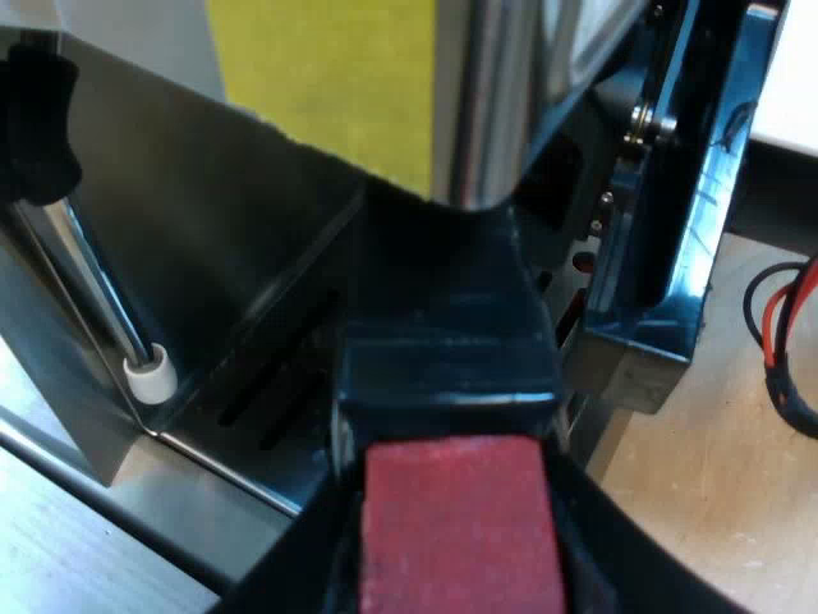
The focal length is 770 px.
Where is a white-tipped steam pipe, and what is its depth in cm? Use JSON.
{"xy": [150, 374], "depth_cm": 22.2}
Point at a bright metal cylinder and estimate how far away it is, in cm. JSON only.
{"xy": [492, 115], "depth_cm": 7.5}
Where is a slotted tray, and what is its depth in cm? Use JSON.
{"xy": [275, 403], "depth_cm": 25.7}
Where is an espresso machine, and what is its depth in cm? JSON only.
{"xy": [193, 232], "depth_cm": 22.7}
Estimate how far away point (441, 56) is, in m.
0.07
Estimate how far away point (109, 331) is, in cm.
20.8
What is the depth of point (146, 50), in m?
0.09
